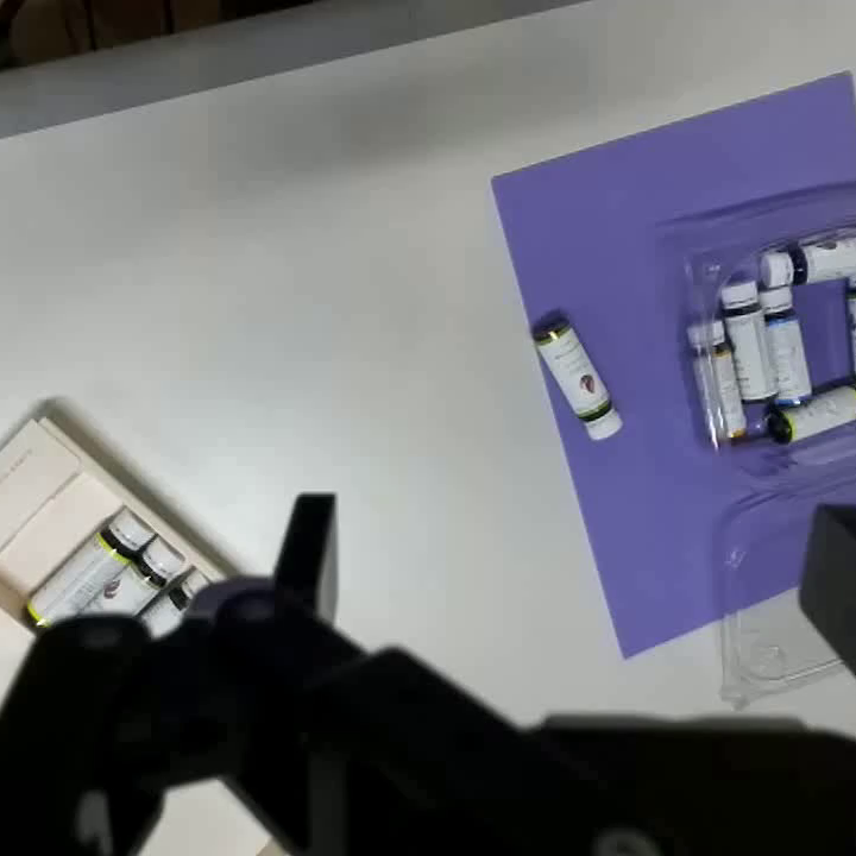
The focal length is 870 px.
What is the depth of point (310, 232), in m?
0.501
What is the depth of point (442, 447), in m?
0.539
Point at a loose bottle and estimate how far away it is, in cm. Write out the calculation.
Pixel: (577, 375)
Edges: (543, 317), (608, 436)
Size in pixels = √((608 - 543)² + (436 - 317)²) = 136 px
Physical size ≈ 8.6 cm
Distance = focal length · physical size / size in pixels = 870 · 8.6 / 136 = 55.0 cm
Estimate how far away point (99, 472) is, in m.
0.471
